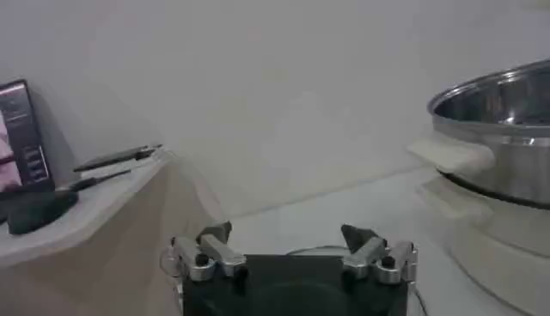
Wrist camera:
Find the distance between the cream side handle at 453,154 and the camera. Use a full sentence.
The cream side handle at 453,154 sits 27.8 centimeters from the camera.
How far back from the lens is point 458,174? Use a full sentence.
In this image, the depth of point 458,174 is roughly 31.1 centimeters.
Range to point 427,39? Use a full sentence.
The estimated depth of point 427,39 from the camera is 58.3 centimeters.
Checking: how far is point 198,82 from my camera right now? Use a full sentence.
The distance between the camera and point 198,82 comes out to 61.7 centimeters.
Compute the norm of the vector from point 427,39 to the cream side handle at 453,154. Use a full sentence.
The segment joining point 427,39 and the cream side handle at 453,154 has a length of 41.5 centimeters.
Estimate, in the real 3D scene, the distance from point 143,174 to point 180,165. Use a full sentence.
Point 143,174 and point 180,165 sit about 14.3 centimeters from each other.
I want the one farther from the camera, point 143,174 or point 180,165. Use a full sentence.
Comparing how far point 143,174 and point 180,165 are from the camera, the farther is point 180,165.
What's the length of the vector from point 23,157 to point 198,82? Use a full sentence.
Measured point to point, point 23,157 and point 198,82 are 40.5 centimeters apart.
